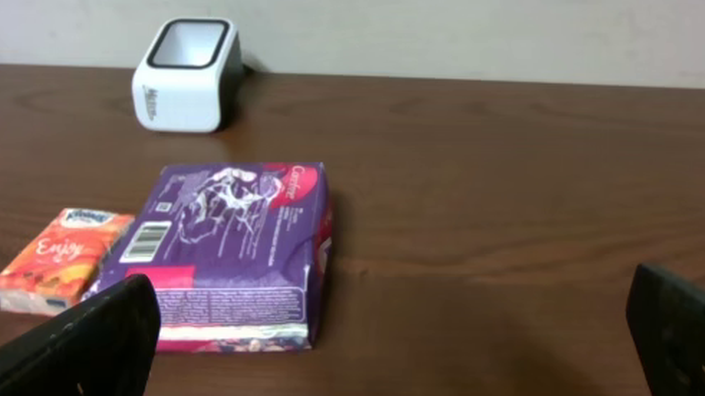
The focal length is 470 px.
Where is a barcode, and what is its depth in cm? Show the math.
Position in the image: (141, 250)
Edges: (134, 262), (157, 222)
Size in the image = √((157 − 134)² + (262 − 222)²) = 46 px
Actual size ≈ 2.7 cm
Distance = focal length × actual size ÷ size in the image = 470 × 2.7 ÷ 46 = 27.6 cm
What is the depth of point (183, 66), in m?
0.456
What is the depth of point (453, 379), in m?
0.255
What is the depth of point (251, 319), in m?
0.251
